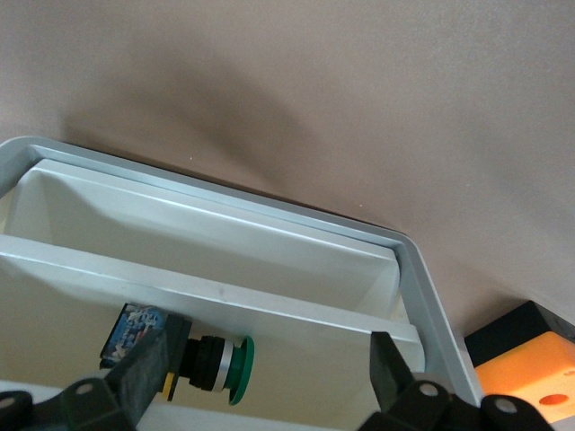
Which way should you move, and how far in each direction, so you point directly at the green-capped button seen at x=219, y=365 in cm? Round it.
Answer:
left by 3, then down by 2
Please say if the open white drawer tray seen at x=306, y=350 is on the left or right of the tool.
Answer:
right
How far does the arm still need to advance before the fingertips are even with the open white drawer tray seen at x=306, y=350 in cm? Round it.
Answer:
5
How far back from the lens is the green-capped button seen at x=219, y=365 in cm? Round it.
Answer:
19
